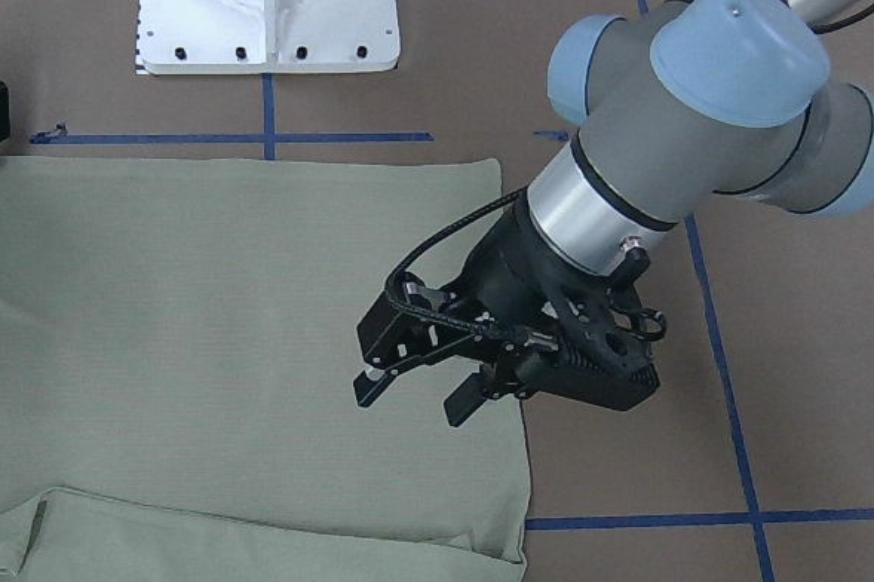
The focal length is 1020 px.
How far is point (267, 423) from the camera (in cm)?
87.3
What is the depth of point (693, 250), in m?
0.969
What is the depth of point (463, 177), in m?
0.976
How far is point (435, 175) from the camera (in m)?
0.980
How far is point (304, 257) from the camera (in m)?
0.938
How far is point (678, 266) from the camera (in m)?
0.963
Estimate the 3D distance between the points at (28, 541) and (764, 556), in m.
0.597
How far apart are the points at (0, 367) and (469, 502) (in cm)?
41.7
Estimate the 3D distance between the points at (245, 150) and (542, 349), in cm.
54.6
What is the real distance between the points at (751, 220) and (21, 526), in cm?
72.2
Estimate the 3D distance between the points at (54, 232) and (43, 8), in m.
0.281
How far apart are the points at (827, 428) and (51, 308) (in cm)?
68.9
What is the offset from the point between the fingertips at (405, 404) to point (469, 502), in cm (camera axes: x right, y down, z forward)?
6.1, 8.2, 14.3
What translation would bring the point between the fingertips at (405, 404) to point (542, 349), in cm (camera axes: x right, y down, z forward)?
6.0, -2.9, -17.5
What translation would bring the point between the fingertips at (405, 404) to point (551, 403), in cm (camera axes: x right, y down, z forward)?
13.7, 0.0, 18.4
